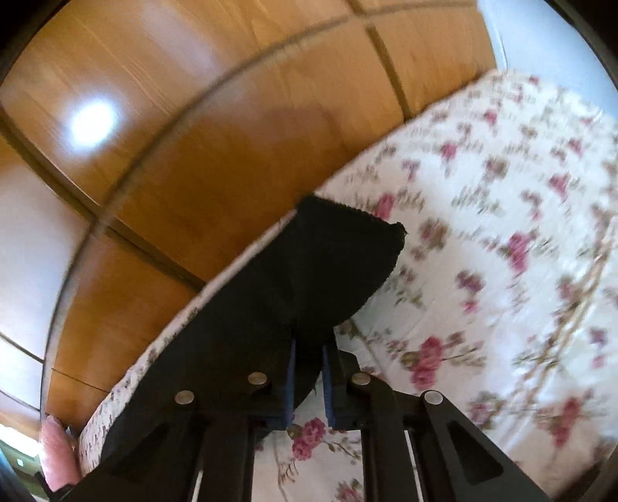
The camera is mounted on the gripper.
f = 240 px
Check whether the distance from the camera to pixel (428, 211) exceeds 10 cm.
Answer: yes
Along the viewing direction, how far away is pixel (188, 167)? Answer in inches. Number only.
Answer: 8.3
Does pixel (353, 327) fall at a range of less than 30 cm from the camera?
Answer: yes
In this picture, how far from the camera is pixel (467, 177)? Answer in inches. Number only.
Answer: 6.6
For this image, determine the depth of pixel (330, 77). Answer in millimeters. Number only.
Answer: 207
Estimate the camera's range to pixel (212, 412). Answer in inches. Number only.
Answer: 2.3
